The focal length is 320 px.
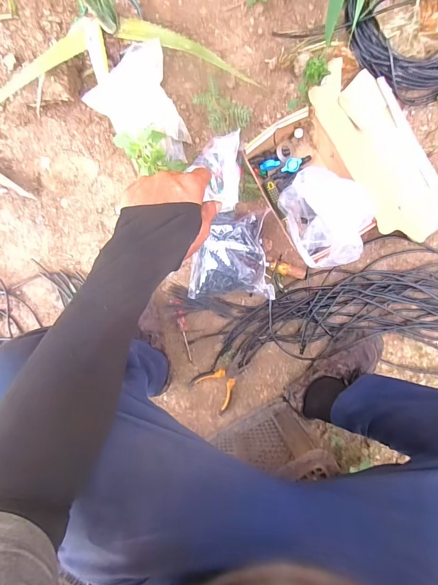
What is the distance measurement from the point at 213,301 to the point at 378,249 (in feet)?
1.36

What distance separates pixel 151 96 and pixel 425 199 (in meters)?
0.66

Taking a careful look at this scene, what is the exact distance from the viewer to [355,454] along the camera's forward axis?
0.77 metres

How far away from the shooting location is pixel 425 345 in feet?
2.53

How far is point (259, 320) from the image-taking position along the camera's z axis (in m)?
0.77

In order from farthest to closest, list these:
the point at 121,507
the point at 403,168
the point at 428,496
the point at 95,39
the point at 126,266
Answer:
the point at 403,168 > the point at 95,39 > the point at 428,496 > the point at 121,507 > the point at 126,266

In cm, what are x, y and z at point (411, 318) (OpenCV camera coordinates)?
(47.0, 6.2, 77.0)

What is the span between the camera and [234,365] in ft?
2.52

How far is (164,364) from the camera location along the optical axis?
654 millimetres

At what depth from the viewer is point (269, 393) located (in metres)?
0.76

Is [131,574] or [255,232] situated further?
[255,232]

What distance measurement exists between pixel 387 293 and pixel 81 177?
788 millimetres

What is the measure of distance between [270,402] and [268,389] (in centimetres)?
3.1

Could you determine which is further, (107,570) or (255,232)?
(255,232)

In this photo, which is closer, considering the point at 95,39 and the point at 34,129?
the point at 95,39

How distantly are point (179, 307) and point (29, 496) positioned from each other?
20.50 inches

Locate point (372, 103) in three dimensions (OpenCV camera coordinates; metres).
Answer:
(0.347, -0.426, 0.715)

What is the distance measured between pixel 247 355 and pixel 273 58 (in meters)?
0.72

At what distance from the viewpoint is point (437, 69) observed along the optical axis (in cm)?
72.4

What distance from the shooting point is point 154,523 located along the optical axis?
313 mm

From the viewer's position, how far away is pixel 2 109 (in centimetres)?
74.5

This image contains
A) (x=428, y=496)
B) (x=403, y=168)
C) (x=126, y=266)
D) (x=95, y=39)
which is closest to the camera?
(x=126, y=266)

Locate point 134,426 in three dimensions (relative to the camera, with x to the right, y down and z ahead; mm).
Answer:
(-84, 134, 316)
